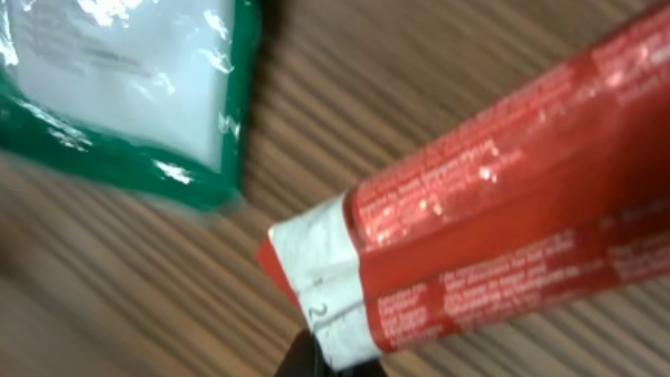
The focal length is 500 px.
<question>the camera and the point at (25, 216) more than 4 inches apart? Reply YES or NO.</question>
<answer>YES</answer>
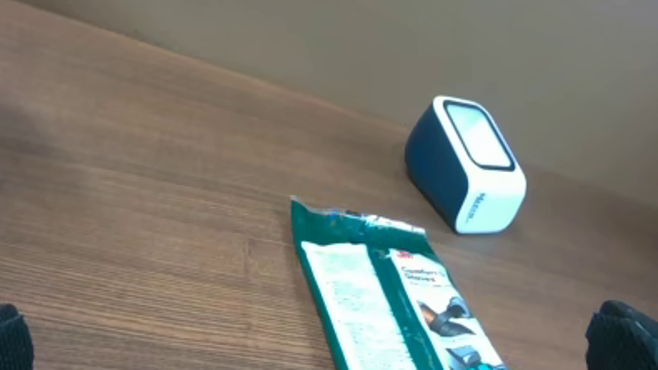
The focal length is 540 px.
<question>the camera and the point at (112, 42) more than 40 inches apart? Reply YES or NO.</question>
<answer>NO</answer>
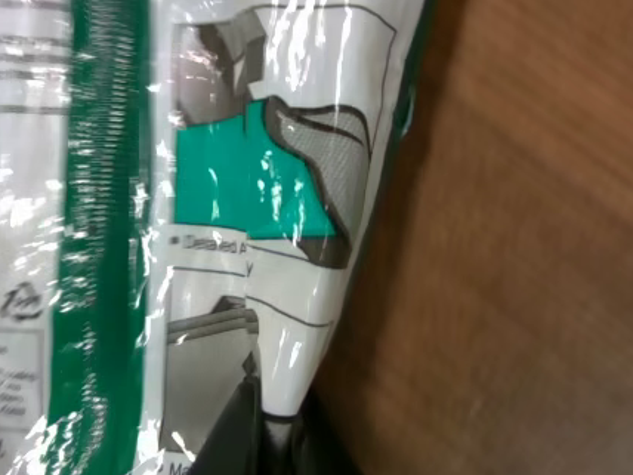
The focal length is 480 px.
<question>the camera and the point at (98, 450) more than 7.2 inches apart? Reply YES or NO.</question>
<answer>NO</answer>
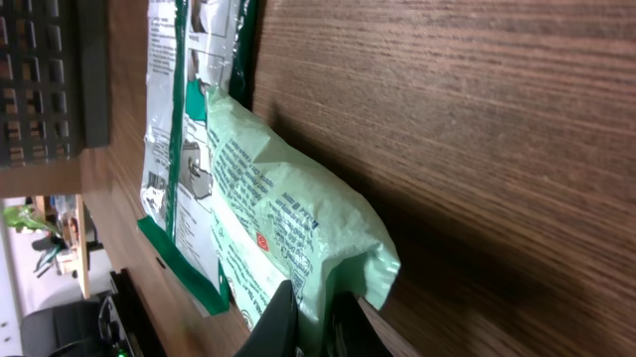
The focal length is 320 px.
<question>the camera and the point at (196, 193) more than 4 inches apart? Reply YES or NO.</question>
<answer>YES</answer>
